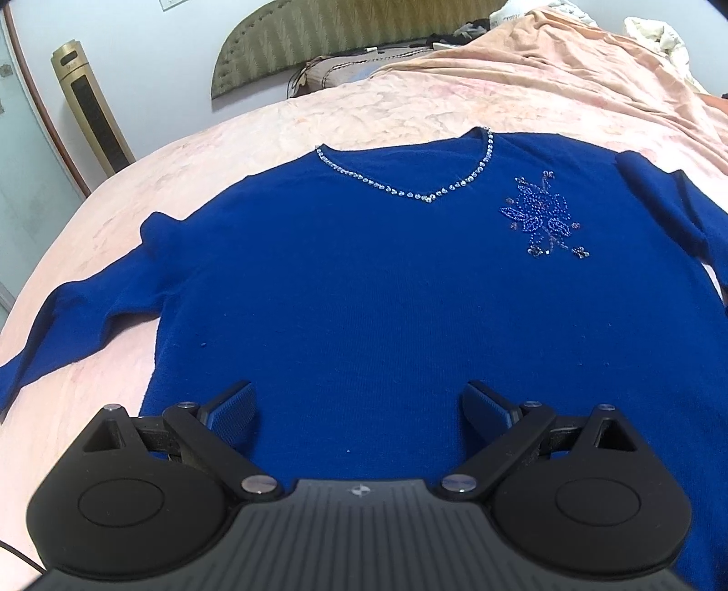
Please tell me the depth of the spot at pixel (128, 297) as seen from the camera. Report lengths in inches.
9.7 in.

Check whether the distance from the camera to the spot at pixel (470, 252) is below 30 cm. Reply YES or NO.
YES.

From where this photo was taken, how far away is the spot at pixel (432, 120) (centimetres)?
37.1 cm.

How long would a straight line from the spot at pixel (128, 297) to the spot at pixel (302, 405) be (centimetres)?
19.8 cm.

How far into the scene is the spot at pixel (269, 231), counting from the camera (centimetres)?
27.0 cm.

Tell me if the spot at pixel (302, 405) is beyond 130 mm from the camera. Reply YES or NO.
YES.

